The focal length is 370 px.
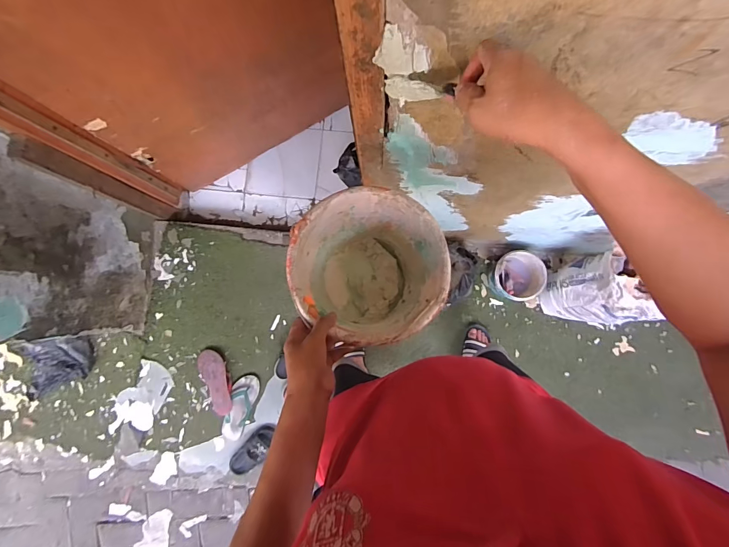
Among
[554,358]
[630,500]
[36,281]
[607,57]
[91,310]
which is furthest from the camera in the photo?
[554,358]

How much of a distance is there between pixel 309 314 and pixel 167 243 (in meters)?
1.185

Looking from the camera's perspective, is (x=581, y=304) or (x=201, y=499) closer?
(x=581, y=304)

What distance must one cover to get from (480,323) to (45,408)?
1.854 m

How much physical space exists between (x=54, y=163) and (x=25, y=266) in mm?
284

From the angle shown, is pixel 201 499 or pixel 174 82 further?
pixel 201 499

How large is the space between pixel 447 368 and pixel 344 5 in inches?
16.38

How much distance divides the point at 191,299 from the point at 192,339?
160mm

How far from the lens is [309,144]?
158.2 centimetres

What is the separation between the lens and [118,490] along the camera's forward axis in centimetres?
163.9

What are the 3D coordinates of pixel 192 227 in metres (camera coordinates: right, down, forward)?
(-0.682, -0.181, 1.481)

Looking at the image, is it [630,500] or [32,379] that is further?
[32,379]

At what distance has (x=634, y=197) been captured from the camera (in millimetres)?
287

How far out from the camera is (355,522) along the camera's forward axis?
0.267 metres

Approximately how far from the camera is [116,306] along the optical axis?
1.343 metres

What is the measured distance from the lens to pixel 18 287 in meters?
0.977

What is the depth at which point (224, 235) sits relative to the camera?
1.481 meters

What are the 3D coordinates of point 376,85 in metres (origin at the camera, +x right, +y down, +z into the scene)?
(0.016, -0.247, 0.490)

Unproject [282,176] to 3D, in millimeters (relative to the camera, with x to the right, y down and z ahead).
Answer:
(-348, -410, 1586)

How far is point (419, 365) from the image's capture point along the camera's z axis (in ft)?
1.675

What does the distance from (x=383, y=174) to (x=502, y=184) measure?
0.251 m

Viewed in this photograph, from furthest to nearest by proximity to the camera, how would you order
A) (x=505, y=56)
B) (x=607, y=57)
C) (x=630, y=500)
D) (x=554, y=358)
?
(x=554, y=358), (x=607, y=57), (x=505, y=56), (x=630, y=500)

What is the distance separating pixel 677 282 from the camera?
300 millimetres
